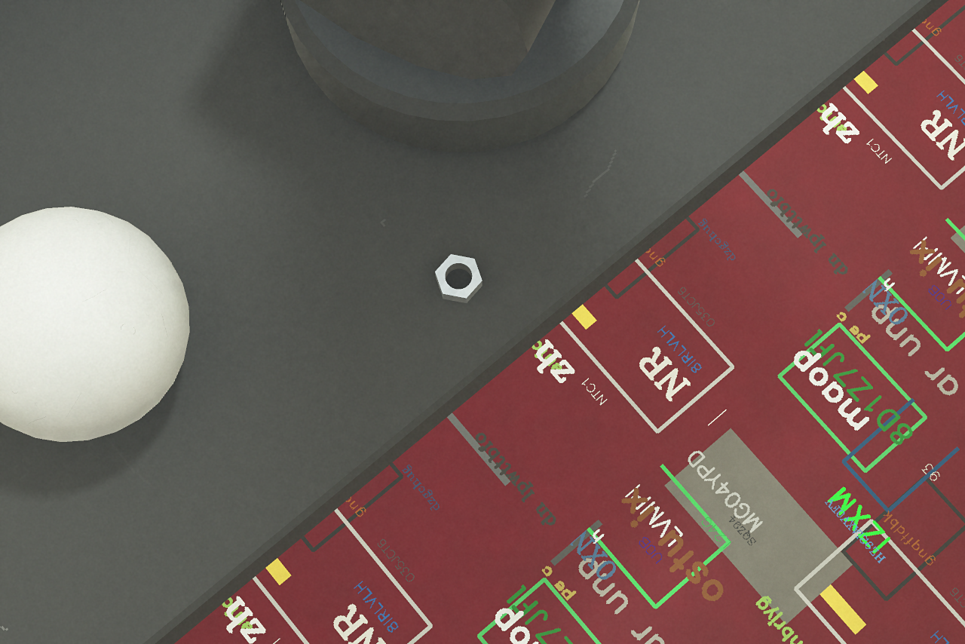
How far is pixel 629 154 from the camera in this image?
0.455 meters

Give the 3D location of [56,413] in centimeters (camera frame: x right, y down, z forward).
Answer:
(-11.5, 2.5, 38.5)

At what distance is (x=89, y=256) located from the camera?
1.254 ft

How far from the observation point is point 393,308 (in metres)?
0.443

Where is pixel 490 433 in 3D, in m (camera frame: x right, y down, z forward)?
(0.007, 0.105, 1.353)

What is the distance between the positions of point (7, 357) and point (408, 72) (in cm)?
14.1

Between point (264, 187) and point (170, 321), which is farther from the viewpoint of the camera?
point (264, 187)

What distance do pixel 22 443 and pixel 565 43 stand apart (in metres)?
0.204

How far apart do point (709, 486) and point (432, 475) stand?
26.1 cm

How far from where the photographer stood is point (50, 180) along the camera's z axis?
452mm

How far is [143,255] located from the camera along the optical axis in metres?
0.394

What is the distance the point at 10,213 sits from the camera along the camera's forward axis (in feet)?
1.476

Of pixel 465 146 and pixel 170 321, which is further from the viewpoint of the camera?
pixel 465 146

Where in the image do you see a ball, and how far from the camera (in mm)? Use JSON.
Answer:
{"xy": [85, 324], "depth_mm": 377}

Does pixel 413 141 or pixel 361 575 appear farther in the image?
pixel 361 575

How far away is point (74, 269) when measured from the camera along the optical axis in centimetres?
37.9

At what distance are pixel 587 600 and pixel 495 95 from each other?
3.140 ft

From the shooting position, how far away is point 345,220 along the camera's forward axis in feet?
1.476
